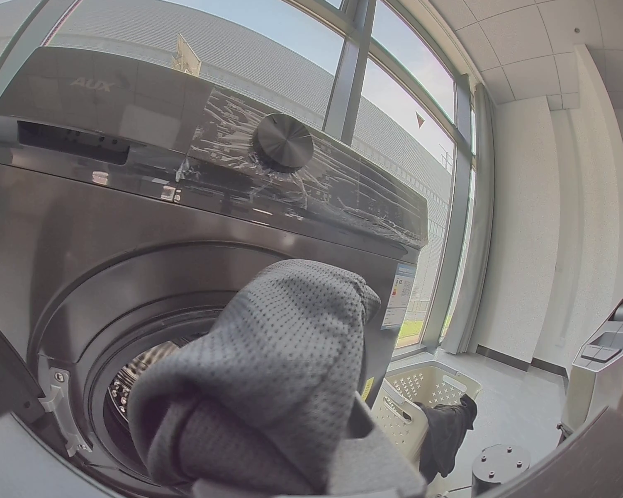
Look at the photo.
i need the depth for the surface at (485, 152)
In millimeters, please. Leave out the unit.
1743
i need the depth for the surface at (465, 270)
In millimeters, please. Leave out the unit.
1779
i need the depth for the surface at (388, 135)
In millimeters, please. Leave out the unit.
1234
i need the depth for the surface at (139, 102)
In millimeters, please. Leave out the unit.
127
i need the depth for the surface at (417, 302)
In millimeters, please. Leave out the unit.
1682
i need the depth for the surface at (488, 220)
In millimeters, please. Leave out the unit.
1730
